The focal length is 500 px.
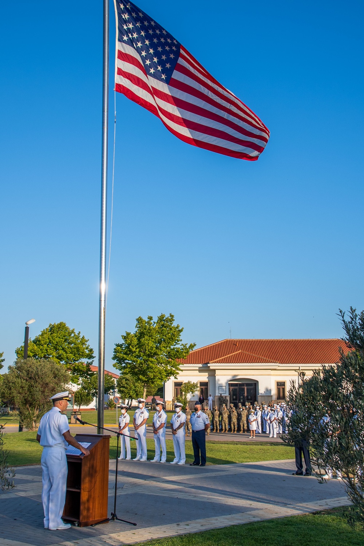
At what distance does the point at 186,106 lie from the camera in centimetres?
1117

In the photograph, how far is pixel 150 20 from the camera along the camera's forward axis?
10.8m

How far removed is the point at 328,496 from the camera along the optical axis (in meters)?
10.9

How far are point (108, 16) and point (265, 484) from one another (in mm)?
11090

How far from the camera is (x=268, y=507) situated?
31.1 ft

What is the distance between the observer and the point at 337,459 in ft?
17.2

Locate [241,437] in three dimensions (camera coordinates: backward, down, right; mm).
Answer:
(-26938, 8847, 3216)

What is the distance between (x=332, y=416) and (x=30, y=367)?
24.6 meters

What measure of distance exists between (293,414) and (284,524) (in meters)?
3.06

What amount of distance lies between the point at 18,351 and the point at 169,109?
4994cm

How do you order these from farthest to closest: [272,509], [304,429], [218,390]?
1. [218,390]
2. [272,509]
3. [304,429]

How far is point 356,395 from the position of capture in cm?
532

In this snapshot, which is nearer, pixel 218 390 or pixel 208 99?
pixel 208 99

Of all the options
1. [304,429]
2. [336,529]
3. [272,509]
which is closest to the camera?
[304,429]

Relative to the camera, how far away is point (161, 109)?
35.2 ft

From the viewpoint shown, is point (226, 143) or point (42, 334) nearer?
point (226, 143)

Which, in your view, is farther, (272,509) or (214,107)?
(214,107)

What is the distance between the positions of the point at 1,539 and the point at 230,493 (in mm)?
5465

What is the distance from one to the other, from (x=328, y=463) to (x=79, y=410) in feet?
202

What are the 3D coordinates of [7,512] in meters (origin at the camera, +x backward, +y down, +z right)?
(-8.77, 4.19, -3.05)

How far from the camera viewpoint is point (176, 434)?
16469 mm

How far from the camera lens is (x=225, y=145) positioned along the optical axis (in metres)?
11.5

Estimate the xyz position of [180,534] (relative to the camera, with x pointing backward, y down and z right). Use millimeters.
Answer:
(-7387, 3852, -24)
